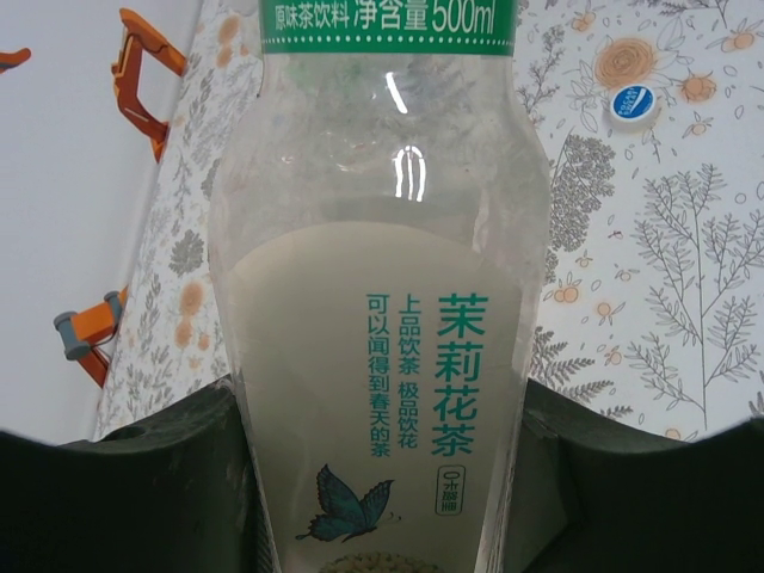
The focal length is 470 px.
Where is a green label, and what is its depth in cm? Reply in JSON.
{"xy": [383, 26], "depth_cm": 6.1}
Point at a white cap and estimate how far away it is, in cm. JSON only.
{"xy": [633, 108], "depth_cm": 32.3}
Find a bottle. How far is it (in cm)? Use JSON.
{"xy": [380, 211], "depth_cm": 6.7}
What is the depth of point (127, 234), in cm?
65.0
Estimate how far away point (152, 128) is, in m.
0.662
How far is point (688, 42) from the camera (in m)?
0.327
